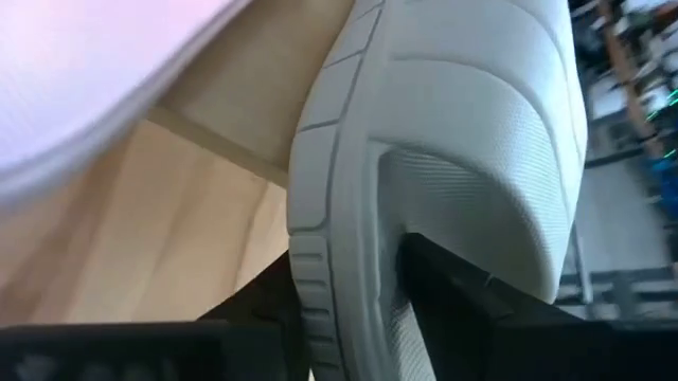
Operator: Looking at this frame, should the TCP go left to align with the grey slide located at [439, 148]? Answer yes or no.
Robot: No.
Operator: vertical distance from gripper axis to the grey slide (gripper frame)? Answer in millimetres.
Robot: Up 35mm.
